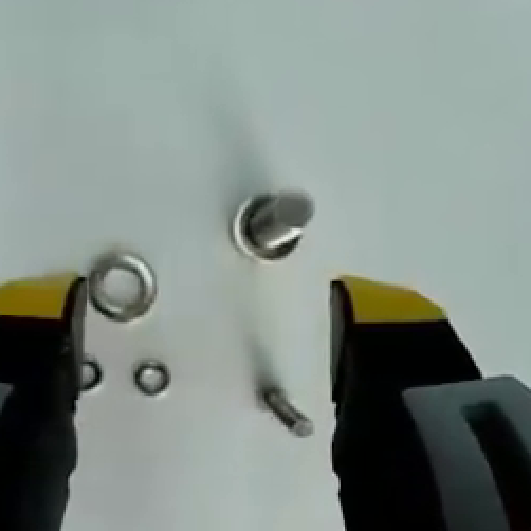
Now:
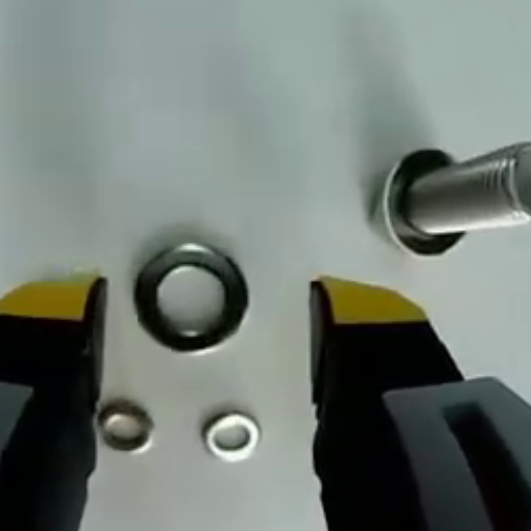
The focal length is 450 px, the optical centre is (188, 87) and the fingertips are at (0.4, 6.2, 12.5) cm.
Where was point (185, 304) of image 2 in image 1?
[118, 290]
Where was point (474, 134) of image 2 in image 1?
[327, 174]
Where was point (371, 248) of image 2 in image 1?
[230, 256]
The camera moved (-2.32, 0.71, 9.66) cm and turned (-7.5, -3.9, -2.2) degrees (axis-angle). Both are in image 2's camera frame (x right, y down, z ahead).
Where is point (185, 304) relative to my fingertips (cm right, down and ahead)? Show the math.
Same point in image 1: (118, 290)
Lens distortion: too large to triangulate
Estimated depth ≈ 13.1 cm
Right of the camera ≈ -0.1 cm
Down from the camera ≈ 6.9 cm
From the fingertips = (right, down, depth) - fingertips = (-0.1, 6.9, 13.1) - (0.4, 6.2, 12.5) = (-0.5, 0.7, 0.6) cm
Is that point where the fingertips would close? maybe
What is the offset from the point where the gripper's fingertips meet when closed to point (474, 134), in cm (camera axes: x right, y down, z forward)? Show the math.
Same point in image 1: (327, 174)
Lens distortion: too large to triangulate
Estimated depth ≈ 14.8 cm
Right of the camera ≈ 11.1 cm
Down from the camera ≈ 1.8 cm
From the fingertips = (right, down, depth) - fingertips = (11.1, 1.8, 14.8) - (0.4, 6.2, 12.5) = (10.7, -4.4, 2.3) cm
Is that point where the fingertips would close? no
